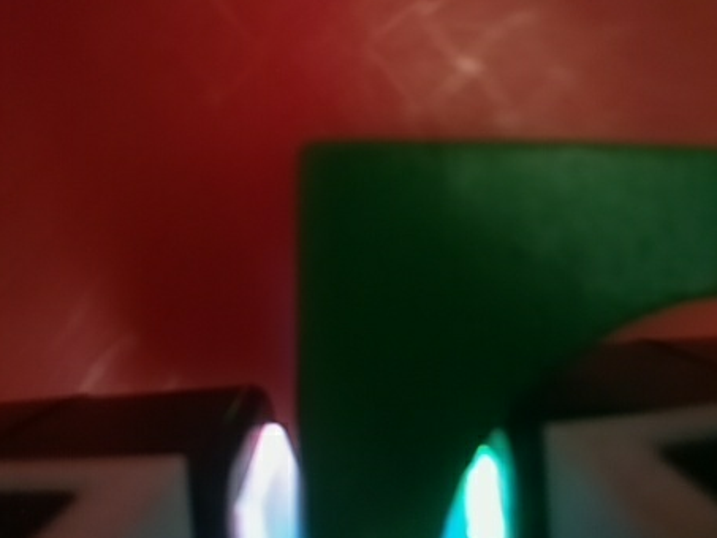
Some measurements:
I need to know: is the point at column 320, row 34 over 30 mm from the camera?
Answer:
yes
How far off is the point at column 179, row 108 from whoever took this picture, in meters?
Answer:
Estimated at 0.062 m.
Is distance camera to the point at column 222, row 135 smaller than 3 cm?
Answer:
no
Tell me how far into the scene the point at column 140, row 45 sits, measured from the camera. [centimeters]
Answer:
It's 6.0 cm away.
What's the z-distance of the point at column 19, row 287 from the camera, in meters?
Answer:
Estimated at 0.069 m.
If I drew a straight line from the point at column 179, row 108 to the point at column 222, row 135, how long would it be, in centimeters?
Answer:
Somewhere around 0.6 cm.
